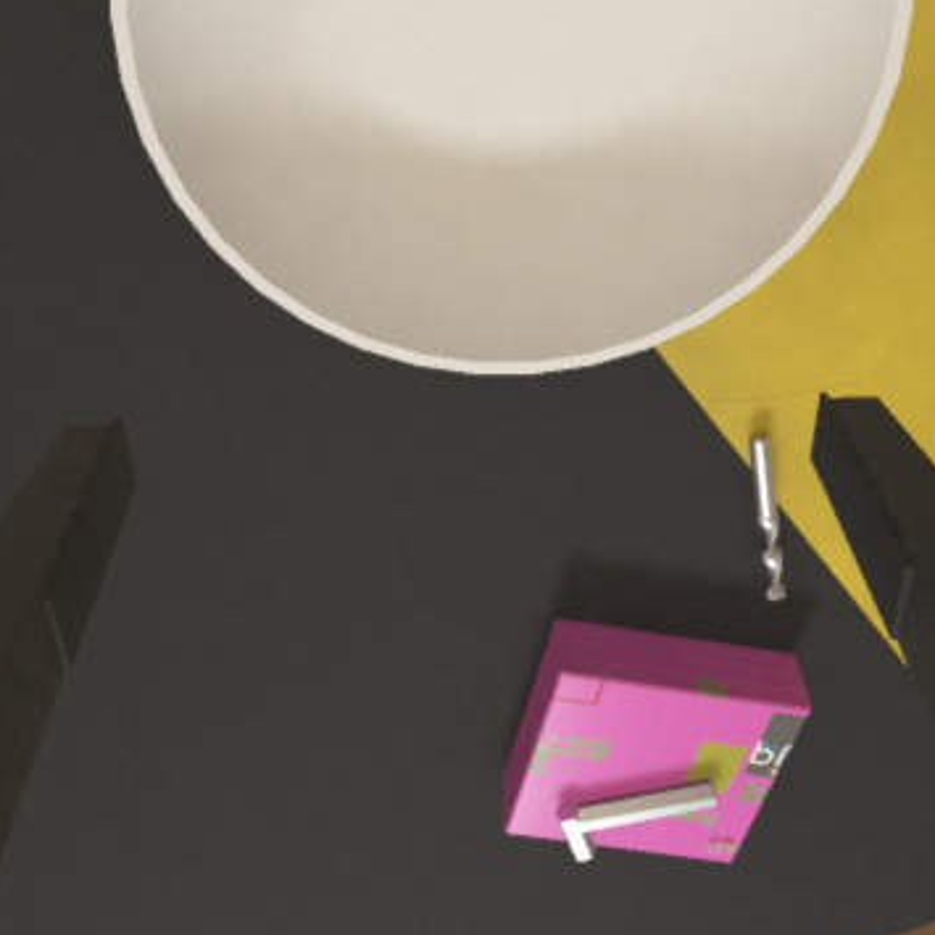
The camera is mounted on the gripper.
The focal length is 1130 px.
[INFO] forward reach from the gripper tips to the hex key located at (630, 809) (meters): 0.111
[INFO] forward reach from the gripper tips to the drill bit located at (767, 507) (meters): 0.131
[INFO] forward reach from the gripper tips to the box located at (651, 733) (meters): 0.117
[INFO] forward reach from the gripper tips to point (754, 628) (meters): 0.138
[INFO] the drill bit located at (767, 507) lateral side vs the fingertips: right
[INFO] L/R of the box located at (651, 733) w.r.t. gripper: right
[INFO] the hex key located at (630, 809) side relative to gripper (left/right): right
